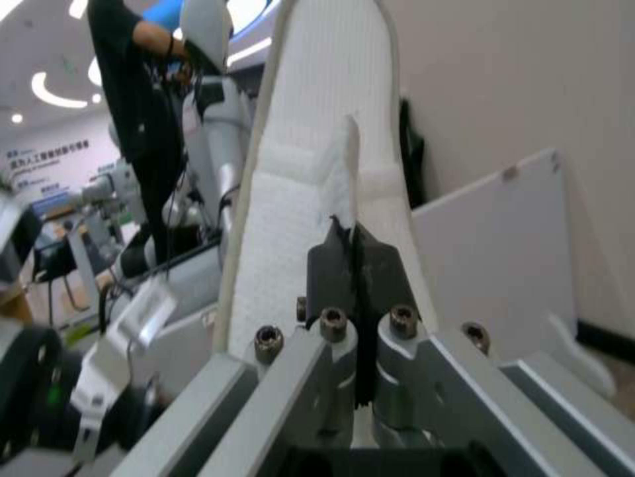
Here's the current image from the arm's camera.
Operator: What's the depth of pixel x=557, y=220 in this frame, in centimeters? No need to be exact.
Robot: Approximately 80 cm.
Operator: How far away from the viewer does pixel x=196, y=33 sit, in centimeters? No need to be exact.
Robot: Approximately 105 cm.
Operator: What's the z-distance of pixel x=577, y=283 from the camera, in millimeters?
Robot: Approximately 852 mm.
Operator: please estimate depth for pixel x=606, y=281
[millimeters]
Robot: Approximately 789 mm.
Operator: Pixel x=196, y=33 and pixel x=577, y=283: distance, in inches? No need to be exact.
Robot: Approximately 49 in.
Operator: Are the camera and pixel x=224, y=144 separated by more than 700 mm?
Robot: Yes.
